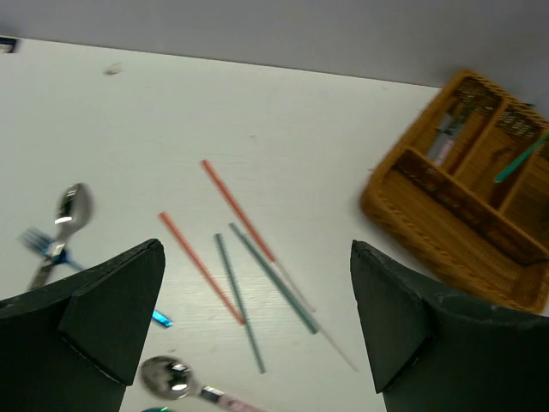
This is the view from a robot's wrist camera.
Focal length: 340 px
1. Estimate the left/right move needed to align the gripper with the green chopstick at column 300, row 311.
right: 4.8 cm
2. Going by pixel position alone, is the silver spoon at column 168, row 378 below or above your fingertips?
below
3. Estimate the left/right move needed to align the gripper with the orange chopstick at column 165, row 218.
left: 14.1 cm
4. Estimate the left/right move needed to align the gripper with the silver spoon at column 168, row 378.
left: 11.0 cm
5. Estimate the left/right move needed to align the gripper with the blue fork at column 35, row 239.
left: 29.5 cm
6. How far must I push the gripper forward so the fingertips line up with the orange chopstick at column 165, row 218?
20.7 cm
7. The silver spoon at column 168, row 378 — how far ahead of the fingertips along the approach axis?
1.2 cm
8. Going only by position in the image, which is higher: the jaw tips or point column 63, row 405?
the jaw tips
